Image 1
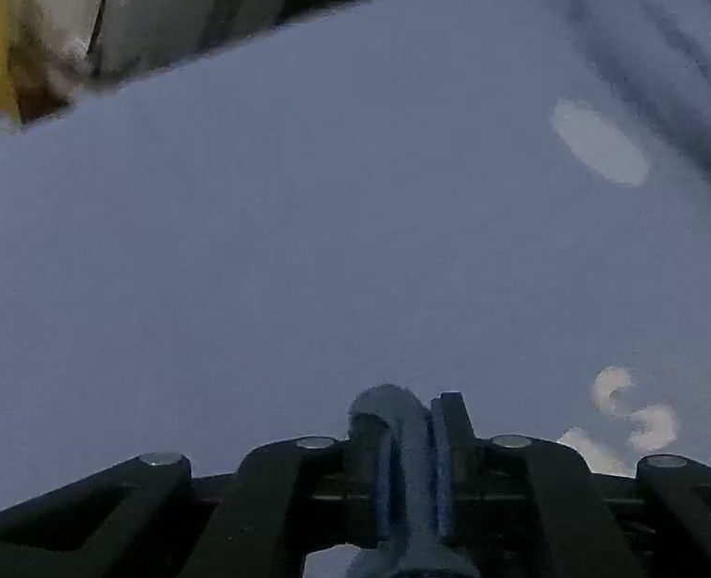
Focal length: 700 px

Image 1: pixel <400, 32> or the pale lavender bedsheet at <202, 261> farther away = Pixel <400, 32>
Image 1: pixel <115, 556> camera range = 6.9 cm
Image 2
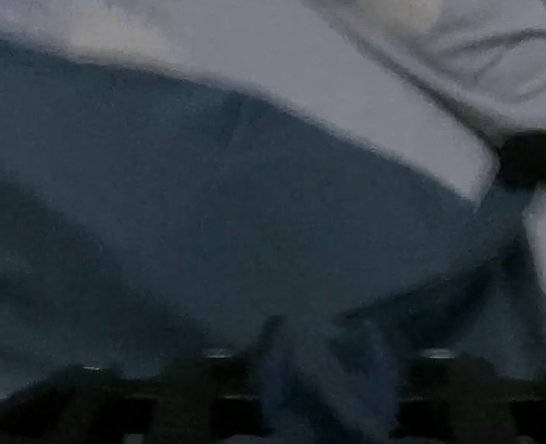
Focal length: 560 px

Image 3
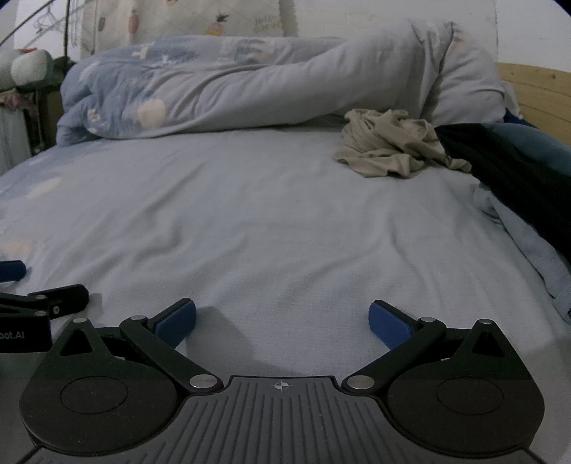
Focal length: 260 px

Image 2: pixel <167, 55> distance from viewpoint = 29.2 cm
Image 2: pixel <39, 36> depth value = 23.9 cm
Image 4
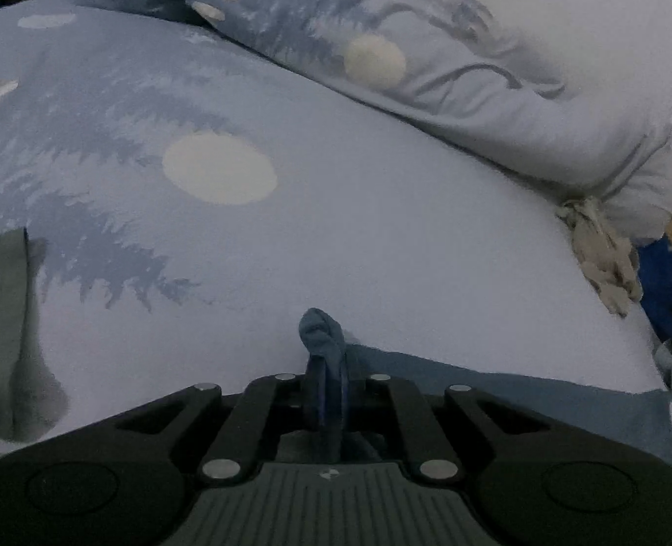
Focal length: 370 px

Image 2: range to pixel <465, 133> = 50.0 cm
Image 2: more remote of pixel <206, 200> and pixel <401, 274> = Pixel <401, 274>
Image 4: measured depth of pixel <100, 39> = 28.2 cm
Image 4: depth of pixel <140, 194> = 17.7 cm
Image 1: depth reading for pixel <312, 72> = 44.8 cm
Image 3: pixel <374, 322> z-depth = 13.0 cm
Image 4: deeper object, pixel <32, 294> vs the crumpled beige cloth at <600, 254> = The crumpled beige cloth at <600, 254>
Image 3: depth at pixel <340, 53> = 46.9 cm
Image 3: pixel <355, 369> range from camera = 11.7 cm
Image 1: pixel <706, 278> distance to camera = 49.7 cm
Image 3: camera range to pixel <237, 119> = 51.2 cm
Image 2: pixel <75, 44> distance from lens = 25.1 cm
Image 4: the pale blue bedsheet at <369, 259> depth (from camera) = 22.5 cm
